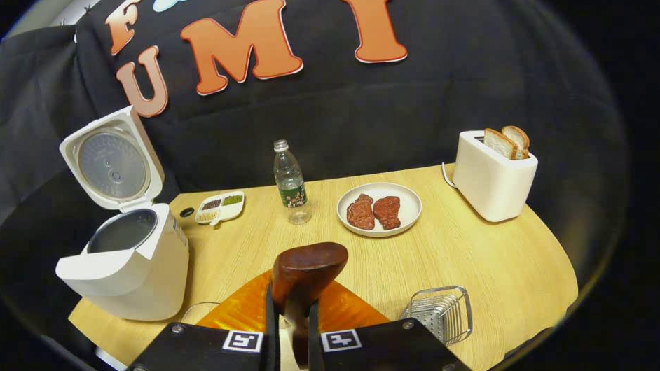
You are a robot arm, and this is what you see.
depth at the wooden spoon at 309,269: 0.08 metres
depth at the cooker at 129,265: 0.19 metres
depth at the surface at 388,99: 0.61 metres
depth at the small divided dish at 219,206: 0.64 metres
